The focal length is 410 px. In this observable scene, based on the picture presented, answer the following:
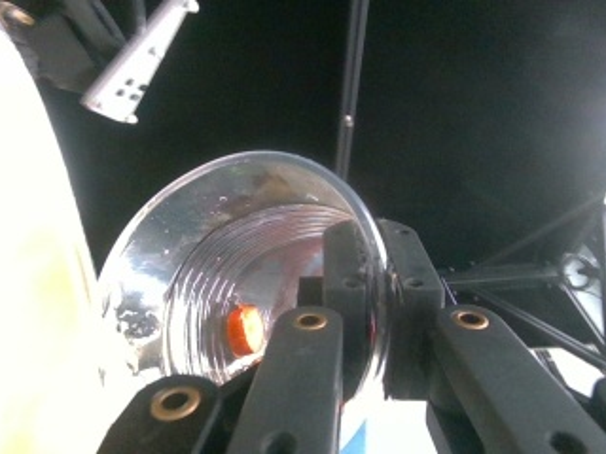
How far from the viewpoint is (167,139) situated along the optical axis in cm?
116.2

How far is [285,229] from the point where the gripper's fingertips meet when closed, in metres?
0.057

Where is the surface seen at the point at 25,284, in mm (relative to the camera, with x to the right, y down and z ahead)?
(-85, 18, 130)

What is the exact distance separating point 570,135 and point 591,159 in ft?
0.397

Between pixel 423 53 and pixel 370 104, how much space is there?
0.591ft

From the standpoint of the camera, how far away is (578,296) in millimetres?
1345

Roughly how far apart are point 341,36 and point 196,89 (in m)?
0.396

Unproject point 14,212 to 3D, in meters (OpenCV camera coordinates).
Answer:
(-0.084, -0.004, 0.124)

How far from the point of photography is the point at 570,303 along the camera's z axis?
1.376m

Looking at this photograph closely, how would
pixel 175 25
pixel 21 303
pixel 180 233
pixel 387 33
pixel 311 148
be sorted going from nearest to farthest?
1. pixel 21 303
2. pixel 180 233
3. pixel 175 25
4. pixel 387 33
5. pixel 311 148

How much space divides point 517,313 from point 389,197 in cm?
62.5

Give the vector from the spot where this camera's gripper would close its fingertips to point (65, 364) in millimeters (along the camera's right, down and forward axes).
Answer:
(-81, 31, 5)

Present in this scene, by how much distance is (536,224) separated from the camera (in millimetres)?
1336

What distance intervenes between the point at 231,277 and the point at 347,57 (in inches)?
37.64

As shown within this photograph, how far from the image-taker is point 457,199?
4.214 feet

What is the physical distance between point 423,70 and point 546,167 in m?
0.513

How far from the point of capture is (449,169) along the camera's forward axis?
121.8 centimetres

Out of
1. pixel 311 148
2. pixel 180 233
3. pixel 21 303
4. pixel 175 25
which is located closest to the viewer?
pixel 21 303

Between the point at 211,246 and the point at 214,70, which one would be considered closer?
the point at 211,246

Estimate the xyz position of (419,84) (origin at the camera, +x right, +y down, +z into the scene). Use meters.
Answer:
(0.305, -0.373, 1.055)

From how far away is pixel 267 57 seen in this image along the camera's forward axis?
103.2 cm

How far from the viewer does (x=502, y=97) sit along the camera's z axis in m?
1.078

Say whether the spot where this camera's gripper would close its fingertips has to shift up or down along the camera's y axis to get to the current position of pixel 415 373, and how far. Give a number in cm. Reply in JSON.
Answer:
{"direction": "down", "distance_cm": 2.4}

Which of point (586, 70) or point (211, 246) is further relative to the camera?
point (586, 70)

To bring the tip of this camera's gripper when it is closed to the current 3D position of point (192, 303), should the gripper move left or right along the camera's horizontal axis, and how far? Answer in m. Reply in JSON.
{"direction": "left", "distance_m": 0.058}

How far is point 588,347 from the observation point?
1315 millimetres

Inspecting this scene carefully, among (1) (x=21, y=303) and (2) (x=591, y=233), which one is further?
(2) (x=591, y=233)
